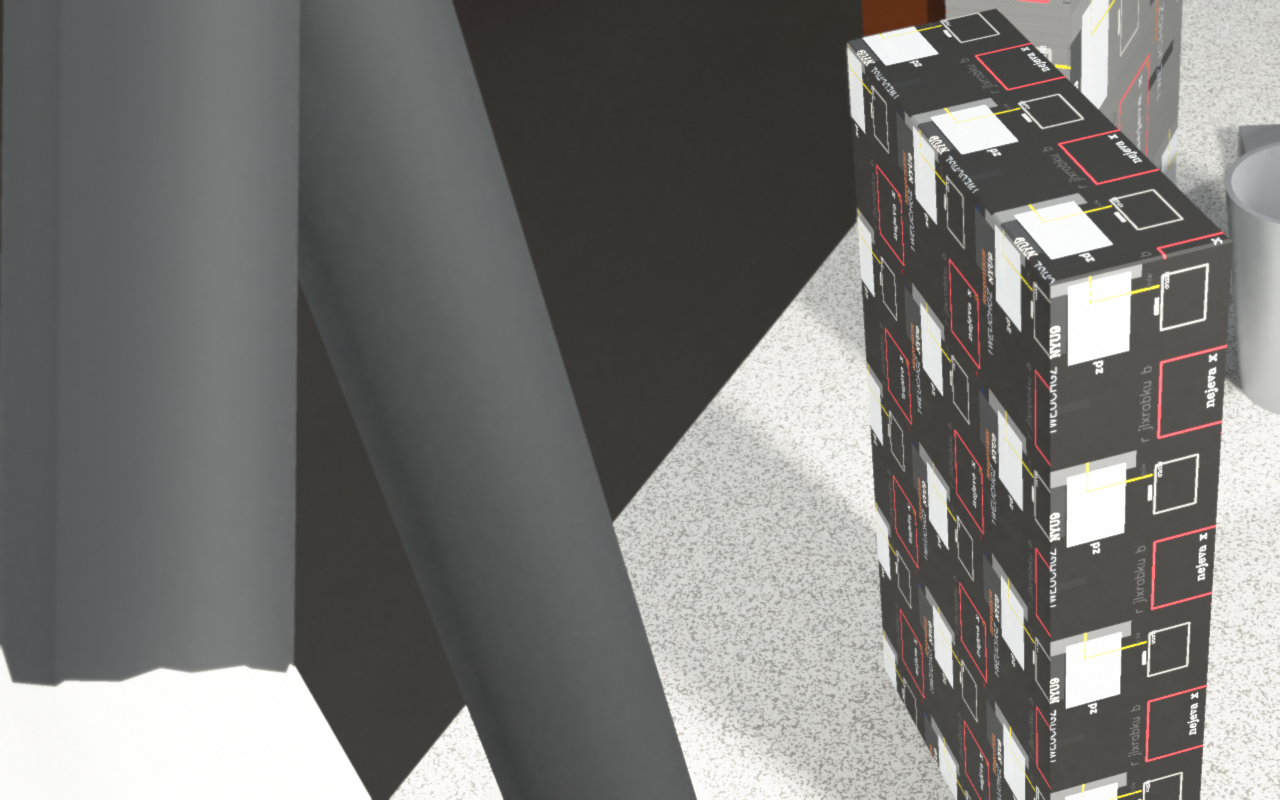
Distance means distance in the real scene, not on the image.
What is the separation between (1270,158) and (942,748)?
13.88 inches

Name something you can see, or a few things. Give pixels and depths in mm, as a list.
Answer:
- box (1036,420): 633 mm

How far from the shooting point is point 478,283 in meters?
0.468

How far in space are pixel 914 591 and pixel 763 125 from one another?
1.900 meters

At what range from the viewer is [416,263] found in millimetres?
458

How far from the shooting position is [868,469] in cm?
101.8

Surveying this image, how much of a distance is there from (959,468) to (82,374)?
16.37 inches

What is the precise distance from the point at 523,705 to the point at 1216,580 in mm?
476

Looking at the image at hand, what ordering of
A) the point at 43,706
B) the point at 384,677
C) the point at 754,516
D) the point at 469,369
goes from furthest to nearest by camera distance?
1. the point at 384,677
2. the point at 754,516
3. the point at 469,369
4. the point at 43,706

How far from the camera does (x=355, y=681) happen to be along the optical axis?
190.0 centimetres

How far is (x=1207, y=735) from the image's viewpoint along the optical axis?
850 mm

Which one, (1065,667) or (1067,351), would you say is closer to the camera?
(1067,351)

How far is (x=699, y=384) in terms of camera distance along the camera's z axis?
222.1cm

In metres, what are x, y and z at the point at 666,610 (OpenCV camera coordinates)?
(0.012, 0.095, 0.950)

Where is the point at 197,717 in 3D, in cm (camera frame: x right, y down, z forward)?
(-7.4, 5.3, 35.3)

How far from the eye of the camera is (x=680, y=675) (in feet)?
2.998

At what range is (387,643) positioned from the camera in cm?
193.7

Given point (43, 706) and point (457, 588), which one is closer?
point (43, 706)
